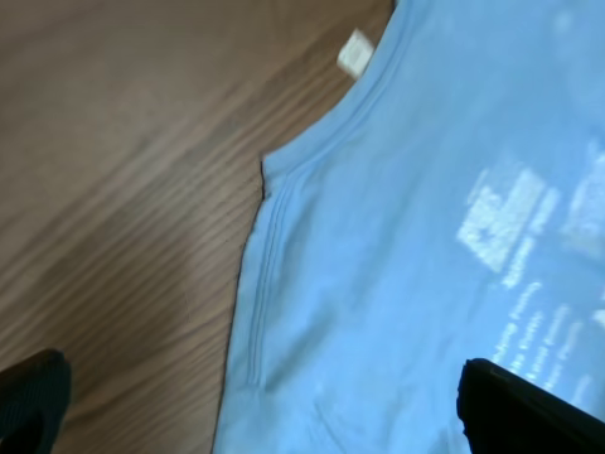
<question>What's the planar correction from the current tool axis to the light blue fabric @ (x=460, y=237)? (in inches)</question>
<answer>right: 6; down: 3</answer>
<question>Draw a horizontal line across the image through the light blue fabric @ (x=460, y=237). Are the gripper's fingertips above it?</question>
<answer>no</answer>
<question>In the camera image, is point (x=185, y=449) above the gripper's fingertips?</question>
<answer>no</answer>
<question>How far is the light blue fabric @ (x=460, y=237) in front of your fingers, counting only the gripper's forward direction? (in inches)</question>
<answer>9</answer>
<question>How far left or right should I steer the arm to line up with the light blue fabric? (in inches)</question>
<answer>right: 6</answer>
